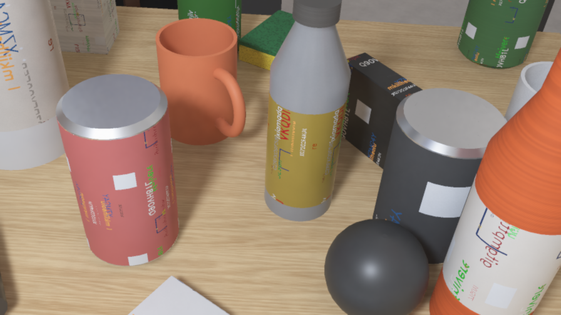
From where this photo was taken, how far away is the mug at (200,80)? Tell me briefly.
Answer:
The depth of the mug at (200,80) is 46.7 cm.
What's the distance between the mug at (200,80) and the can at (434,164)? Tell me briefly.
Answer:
The distance from the mug at (200,80) to the can at (434,164) is 20.5 cm.
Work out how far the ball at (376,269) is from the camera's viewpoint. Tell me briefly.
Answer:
In this image, the depth of the ball at (376,269) is roughly 34.0 cm.
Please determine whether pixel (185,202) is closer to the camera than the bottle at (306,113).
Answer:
no
